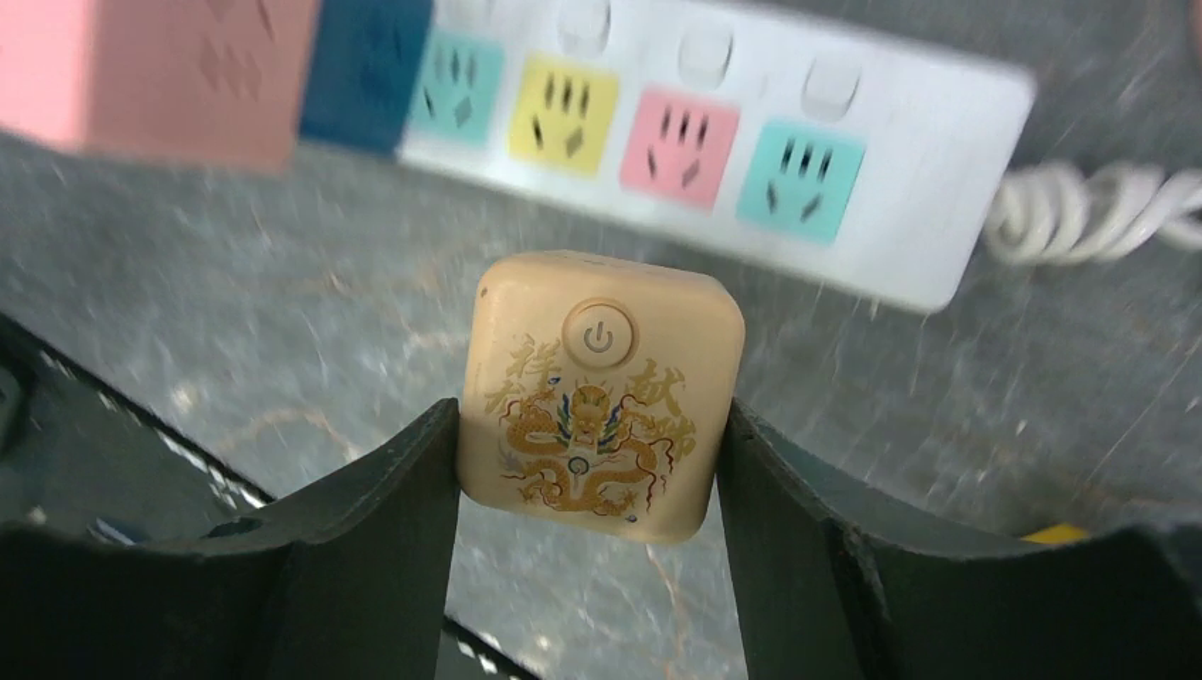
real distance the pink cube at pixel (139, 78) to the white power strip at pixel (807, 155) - 18 centimeters.
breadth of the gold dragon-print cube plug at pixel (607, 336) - 5 centimeters.
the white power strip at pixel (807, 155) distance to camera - 20 centimeters.
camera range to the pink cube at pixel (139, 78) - 12 centimeters.
